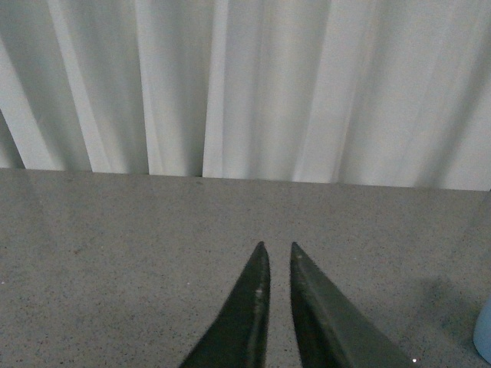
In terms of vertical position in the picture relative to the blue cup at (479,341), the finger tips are further up.
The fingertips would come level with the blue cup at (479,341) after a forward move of 14.0 cm.
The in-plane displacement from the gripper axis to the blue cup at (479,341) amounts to 26.5 cm right and 26.3 cm down.
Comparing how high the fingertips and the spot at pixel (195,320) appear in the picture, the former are higher.
